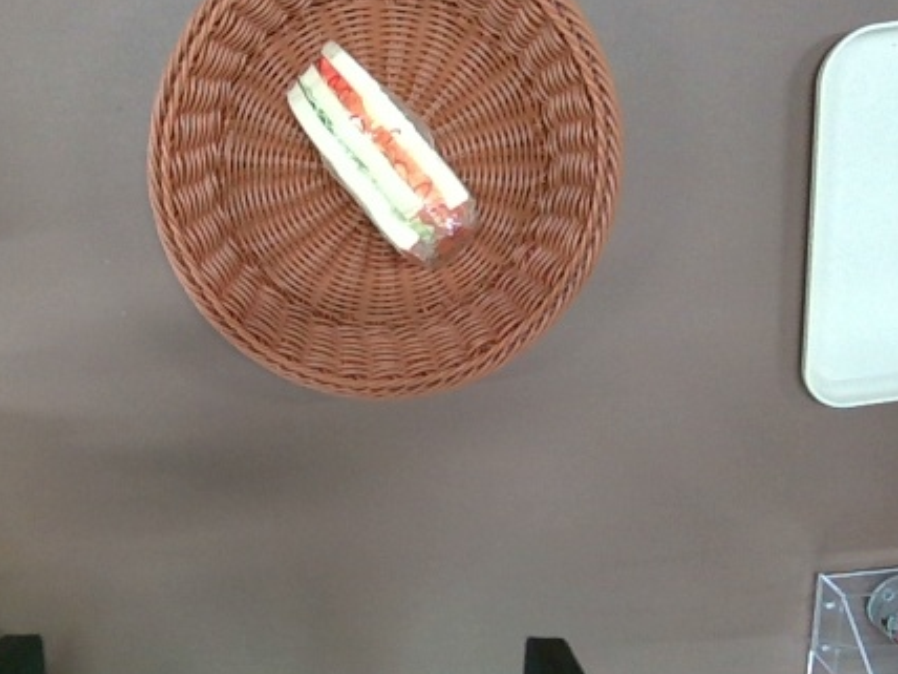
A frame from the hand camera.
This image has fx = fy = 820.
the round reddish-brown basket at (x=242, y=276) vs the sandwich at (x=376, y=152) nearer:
the sandwich
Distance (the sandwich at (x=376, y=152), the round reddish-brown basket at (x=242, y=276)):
14 cm
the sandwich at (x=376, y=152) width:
5 cm
